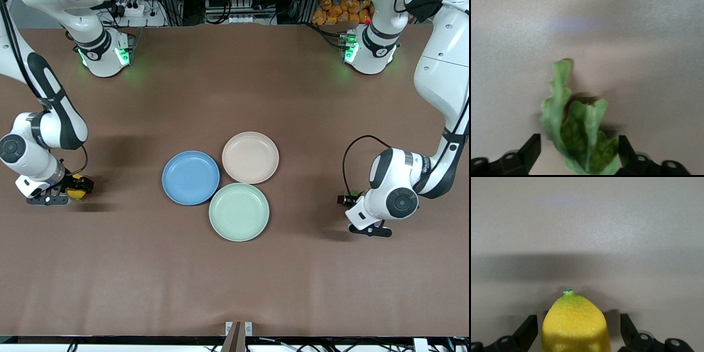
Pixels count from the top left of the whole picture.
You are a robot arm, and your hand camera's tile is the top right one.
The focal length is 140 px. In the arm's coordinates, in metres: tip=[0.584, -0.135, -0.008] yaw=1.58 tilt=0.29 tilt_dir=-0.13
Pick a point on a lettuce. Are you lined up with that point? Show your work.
Lettuce: at (576, 135)
Going straight down, the gripper lands at: (579, 142)
Gap right in the image ≈ 0.001 m
Gap up in the image ≈ 0.035 m
Image right, in the arm's axes = (cos(yaw), sin(yaw)) = (cos(1.58), sin(1.58)) = (-0.009, 1.000)
Image up, in the arm's axes = (-sin(yaw), cos(yaw)) = (-1.000, -0.009)
Move = gap right * image right + gap up * image up = 0.001 * (-0.009, 1.000) + 0.035 * (-1.000, -0.009) = (-0.035, 0.001) m
Target = tip + move = (0.584, -0.135) + (-0.035, 0.001) = (0.549, -0.134) m
Distance to move = sqrt((-0.035)^2 + 0.001^2) = 0.035 m
Lined up (within 0.02 m)? 0.035 >= 0.02, so no
